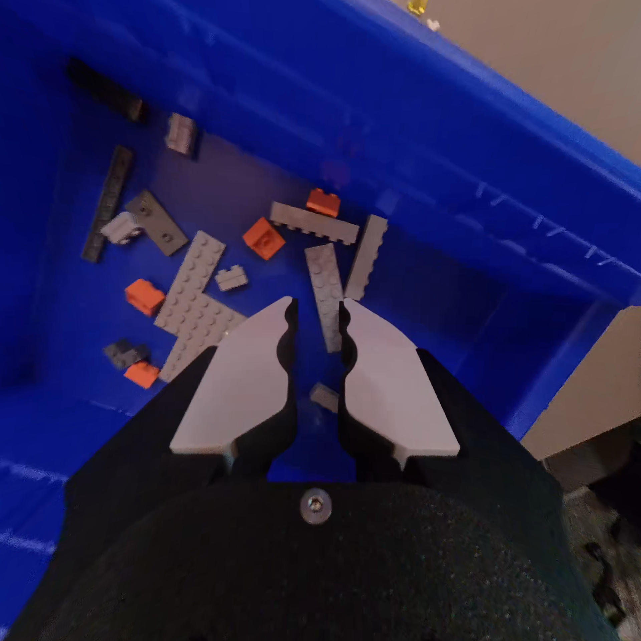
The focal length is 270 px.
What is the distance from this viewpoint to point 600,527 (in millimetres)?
1266

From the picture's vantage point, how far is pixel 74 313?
6.37 inches

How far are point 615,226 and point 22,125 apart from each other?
22.7 cm

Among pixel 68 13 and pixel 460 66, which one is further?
pixel 68 13

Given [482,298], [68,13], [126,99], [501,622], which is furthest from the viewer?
[482,298]

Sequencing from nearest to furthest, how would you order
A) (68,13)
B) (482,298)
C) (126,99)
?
(68,13) < (126,99) < (482,298)

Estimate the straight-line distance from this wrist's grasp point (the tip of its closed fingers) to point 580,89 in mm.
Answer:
184

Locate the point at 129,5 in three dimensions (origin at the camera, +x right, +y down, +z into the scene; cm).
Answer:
(-5.3, -8.7, 7.4)

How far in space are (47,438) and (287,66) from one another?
0.211m

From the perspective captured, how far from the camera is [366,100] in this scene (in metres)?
0.071

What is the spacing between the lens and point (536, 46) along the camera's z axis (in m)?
0.139

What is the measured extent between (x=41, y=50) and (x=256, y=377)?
0.547 feet

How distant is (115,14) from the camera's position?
8.0 cm

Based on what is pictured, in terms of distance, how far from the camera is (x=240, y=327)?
0.102 m

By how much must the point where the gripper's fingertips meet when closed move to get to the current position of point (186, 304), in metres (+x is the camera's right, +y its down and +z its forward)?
(-0.078, 0.000, 0.017)

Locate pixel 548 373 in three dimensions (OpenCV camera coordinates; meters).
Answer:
(0.116, 0.027, 0.137)

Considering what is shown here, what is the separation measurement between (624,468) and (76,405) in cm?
51.1

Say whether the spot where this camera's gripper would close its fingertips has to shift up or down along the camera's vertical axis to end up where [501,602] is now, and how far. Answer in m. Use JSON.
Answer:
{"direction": "down", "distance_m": 0.050}

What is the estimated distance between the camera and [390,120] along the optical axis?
0.074 metres

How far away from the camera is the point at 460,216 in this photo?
11.0cm

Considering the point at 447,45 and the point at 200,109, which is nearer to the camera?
the point at 447,45

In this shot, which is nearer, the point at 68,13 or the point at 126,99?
the point at 68,13

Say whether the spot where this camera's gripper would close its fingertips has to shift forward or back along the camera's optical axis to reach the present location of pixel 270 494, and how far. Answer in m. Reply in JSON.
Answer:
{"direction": "back", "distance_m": 0.093}

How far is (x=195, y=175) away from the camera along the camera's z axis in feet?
0.476

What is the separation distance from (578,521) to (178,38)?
1.983 metres

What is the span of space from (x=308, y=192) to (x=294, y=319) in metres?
0.077

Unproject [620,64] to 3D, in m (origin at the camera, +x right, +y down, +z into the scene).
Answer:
(0.160, -0.136, 0.143)
